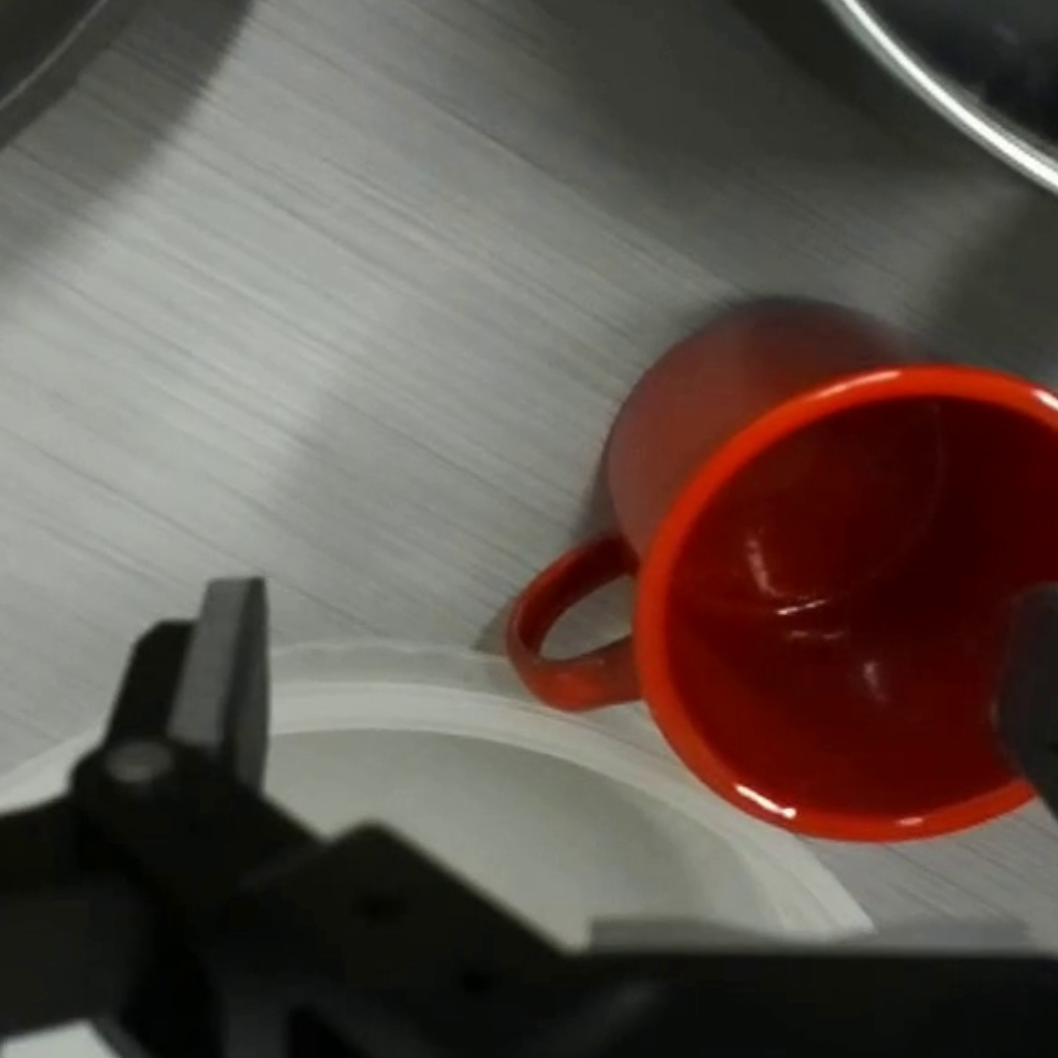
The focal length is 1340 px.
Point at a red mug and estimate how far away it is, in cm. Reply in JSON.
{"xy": [860, 486], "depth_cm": 29.6}
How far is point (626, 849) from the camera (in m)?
0.321
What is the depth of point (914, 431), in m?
0.292
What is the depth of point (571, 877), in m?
0.331
